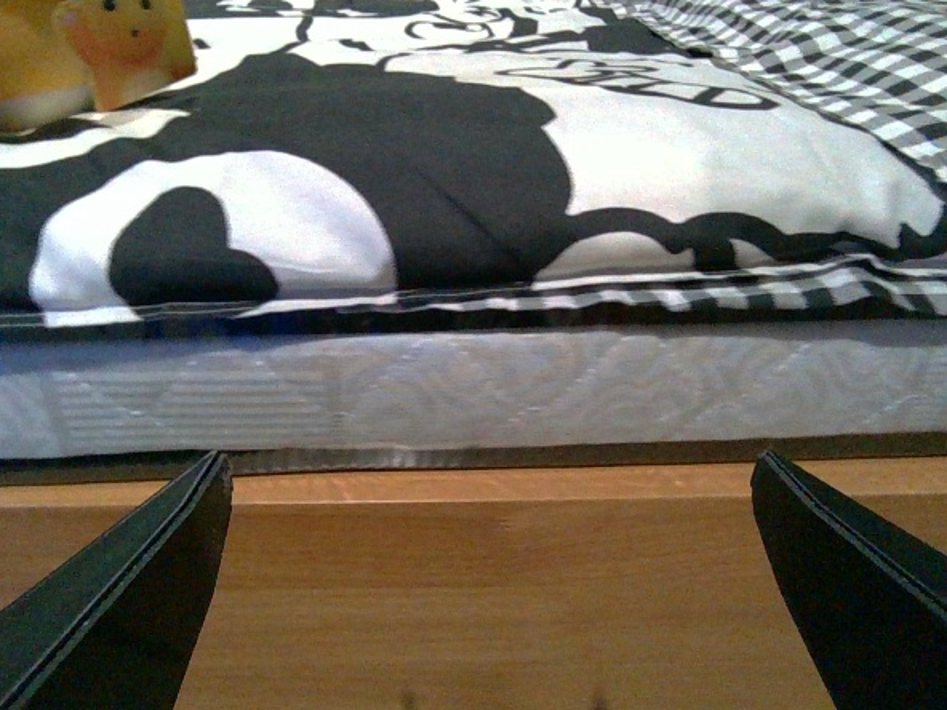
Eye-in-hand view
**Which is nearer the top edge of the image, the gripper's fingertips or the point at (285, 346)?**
The point at (285, 346) is closer to the top edge than the gripper's fingertips.

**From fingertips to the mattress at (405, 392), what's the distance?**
14.2cm.

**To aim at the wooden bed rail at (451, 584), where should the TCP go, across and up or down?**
Needs 0.1cm left and 15.6cm down to point at the wooden bed rail at (451, 584).

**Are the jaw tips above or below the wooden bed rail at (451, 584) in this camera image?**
The jaw tips appear above the wooden bed rail at (451, 584) in the camera image.

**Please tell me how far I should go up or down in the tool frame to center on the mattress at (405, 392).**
The gripper's vertical error to the mattress at (405, 392), expressed in its own frame, is 7.1cm down.

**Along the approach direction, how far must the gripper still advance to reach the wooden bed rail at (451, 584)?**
About 10.2cm, forward only.

